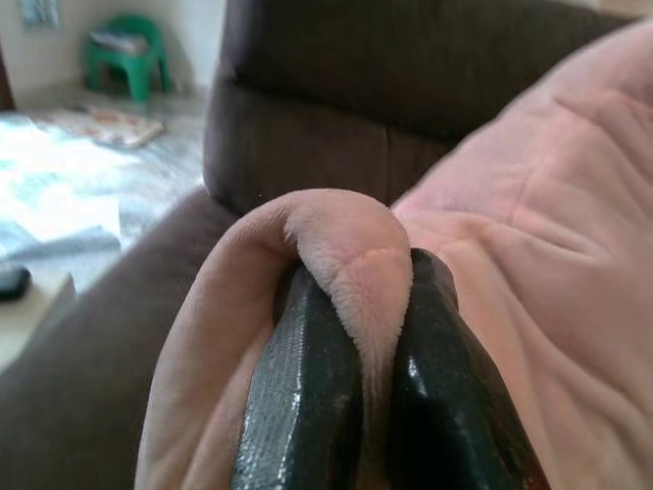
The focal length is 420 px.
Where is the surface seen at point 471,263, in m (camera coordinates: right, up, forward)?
(0.041, -0.006, 0.121)

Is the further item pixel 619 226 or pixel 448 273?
pixel 619 226

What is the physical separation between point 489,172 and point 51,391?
0.370m

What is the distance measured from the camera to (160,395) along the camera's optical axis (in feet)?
0.292

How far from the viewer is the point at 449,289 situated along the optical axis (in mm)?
73

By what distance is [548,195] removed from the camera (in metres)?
0.143

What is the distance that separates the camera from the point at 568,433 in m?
0.101

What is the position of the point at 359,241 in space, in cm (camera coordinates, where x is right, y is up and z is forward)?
(0.5, 0.1, 6.8)

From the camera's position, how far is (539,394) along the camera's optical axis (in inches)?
4.12

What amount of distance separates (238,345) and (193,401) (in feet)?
0.048

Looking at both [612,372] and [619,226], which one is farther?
[619,226]

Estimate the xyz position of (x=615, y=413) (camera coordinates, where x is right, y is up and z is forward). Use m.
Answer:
(0.071, -0.042, 0.103)

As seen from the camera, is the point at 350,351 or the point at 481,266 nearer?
the point at 350,351

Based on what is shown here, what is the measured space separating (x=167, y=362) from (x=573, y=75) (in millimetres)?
209

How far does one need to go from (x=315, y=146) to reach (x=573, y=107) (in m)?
0.447

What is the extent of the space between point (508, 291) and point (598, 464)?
4.6 cm

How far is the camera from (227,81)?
61.9 cm

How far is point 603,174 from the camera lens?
0.509 ft

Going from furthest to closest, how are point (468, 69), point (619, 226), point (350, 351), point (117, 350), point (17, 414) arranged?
point (468, 69) → point (117, 350) → point (17, 414) → point (619, 226) → point (350, 351)

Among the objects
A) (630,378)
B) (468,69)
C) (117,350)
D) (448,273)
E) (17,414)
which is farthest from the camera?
(468,69)

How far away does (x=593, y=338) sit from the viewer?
11.1 cm

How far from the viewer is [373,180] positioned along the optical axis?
1.994ft

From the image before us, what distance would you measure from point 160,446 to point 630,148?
0.184 metres
